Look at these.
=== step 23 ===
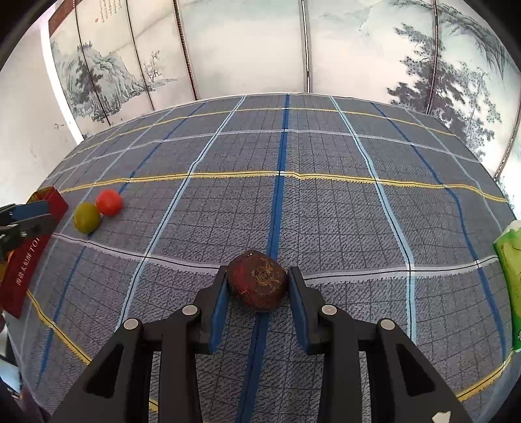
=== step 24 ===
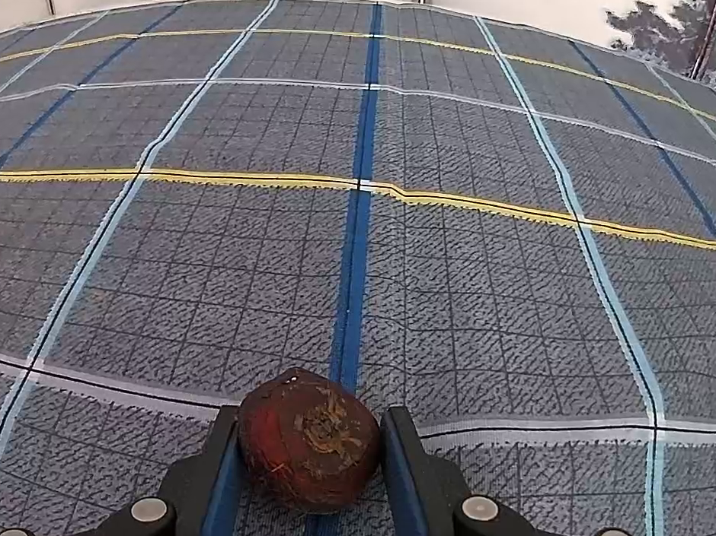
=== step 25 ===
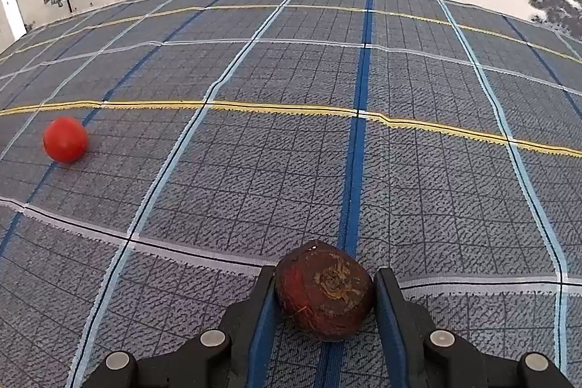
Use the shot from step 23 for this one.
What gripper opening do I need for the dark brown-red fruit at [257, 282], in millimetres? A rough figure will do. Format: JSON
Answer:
{"value_mm": 35}
